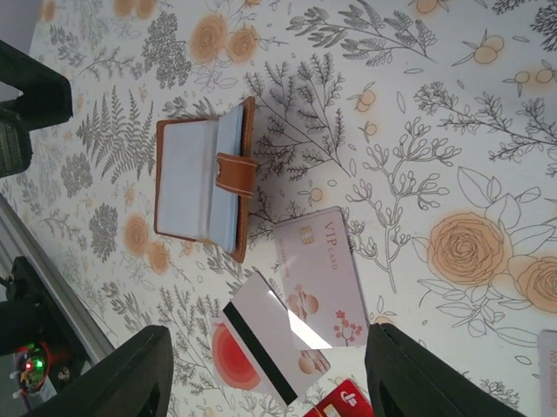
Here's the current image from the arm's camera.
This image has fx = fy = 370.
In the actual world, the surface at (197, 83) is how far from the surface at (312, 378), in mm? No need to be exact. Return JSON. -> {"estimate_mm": 253}
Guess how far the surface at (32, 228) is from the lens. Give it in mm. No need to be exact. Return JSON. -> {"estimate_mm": 496}
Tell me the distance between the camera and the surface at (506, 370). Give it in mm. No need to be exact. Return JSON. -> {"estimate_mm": 191}
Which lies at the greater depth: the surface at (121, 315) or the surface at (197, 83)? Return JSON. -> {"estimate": "surface at (121, 315)"}
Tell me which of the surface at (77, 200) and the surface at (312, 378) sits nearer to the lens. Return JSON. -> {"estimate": "surface at (312, 378)"}
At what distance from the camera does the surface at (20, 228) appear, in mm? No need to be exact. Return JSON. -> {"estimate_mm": 522}
